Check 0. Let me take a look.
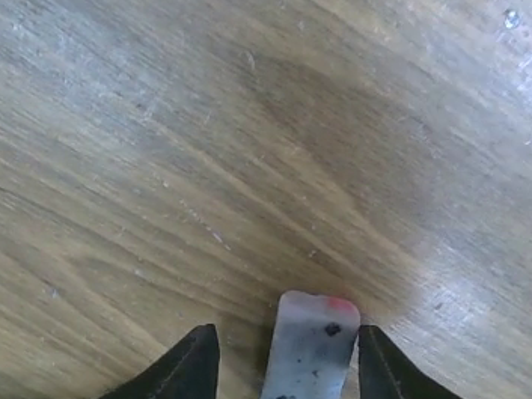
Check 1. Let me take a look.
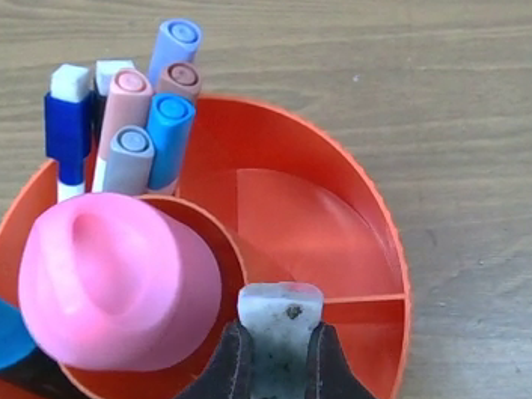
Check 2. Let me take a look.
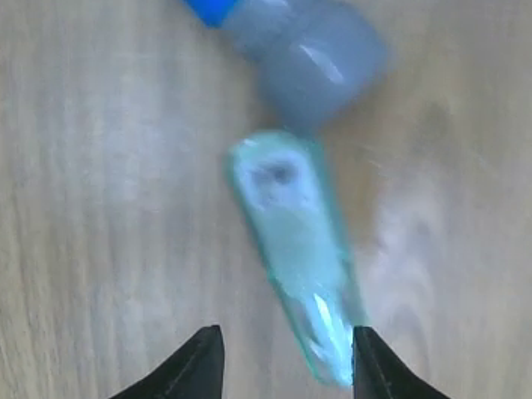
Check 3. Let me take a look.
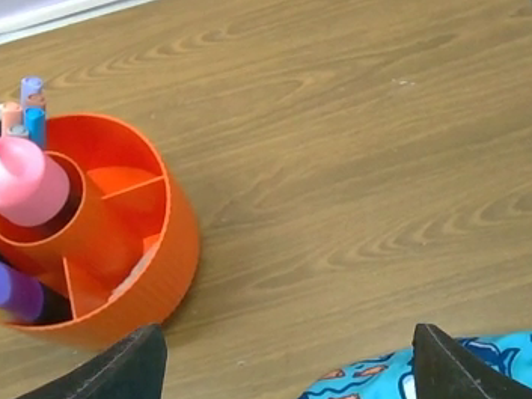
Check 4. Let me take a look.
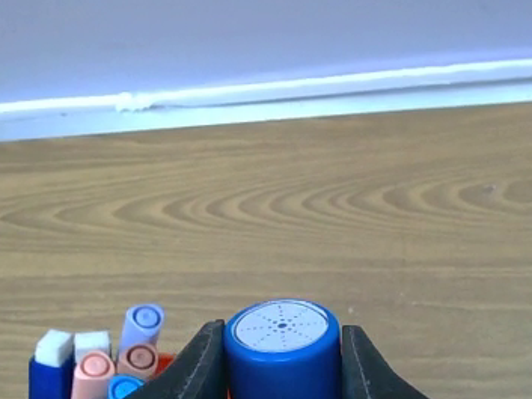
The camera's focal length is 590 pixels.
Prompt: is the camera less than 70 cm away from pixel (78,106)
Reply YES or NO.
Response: YES

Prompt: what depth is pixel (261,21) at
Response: 37.0 cm

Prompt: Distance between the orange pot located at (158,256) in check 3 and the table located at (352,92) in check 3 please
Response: 22.8 cm

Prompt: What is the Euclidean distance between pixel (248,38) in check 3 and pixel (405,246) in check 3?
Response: 24.0 cm

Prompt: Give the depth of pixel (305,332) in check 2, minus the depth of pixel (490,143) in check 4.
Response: -15.1 cm

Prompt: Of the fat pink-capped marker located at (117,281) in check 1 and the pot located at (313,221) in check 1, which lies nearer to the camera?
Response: the fat pink-capped marker

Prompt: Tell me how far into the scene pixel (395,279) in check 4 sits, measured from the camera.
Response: 30.7 cm

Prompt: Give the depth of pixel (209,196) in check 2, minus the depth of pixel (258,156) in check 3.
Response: -31.0 cm

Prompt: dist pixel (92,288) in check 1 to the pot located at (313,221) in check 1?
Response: 13.8 cm

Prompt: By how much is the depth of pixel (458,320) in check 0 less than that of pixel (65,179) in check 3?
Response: 20.1 cm

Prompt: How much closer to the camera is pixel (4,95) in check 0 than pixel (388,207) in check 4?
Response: 18.8 cm

